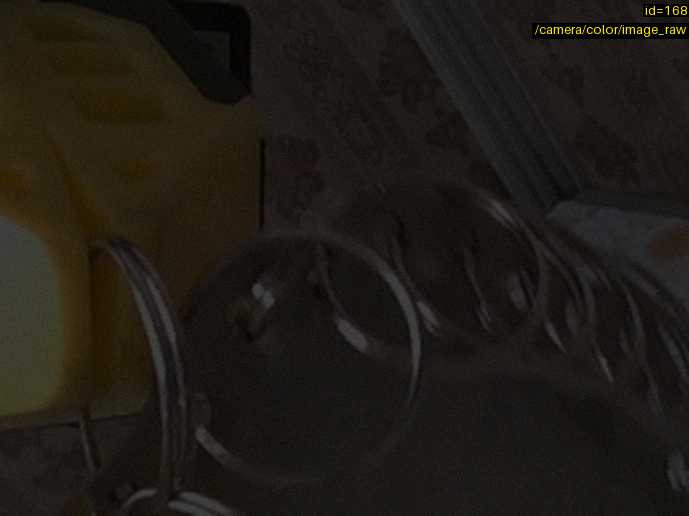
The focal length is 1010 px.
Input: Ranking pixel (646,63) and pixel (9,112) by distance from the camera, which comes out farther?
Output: I think pixel (646,63).
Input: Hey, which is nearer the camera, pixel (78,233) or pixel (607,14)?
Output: Pretty sure it's pixel (78,233).
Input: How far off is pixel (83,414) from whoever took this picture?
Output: Roughly 88 millimeters from the viewpoint.
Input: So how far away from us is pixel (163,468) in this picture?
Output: Depth: 88 millimeters.
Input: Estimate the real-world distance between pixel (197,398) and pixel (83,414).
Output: Roughly 10 millimeters.
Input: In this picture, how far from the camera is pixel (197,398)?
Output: Roughly 91 millimeters.
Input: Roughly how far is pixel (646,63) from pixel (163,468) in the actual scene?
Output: Looks like 682 millimeters.
